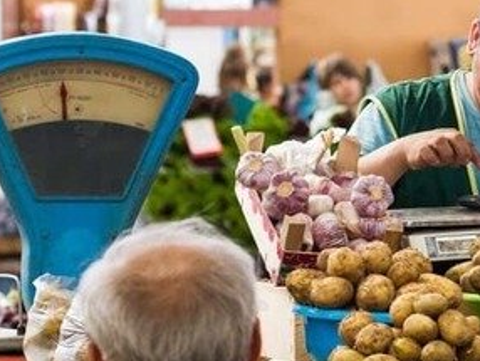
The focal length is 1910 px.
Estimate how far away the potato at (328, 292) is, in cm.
353.3
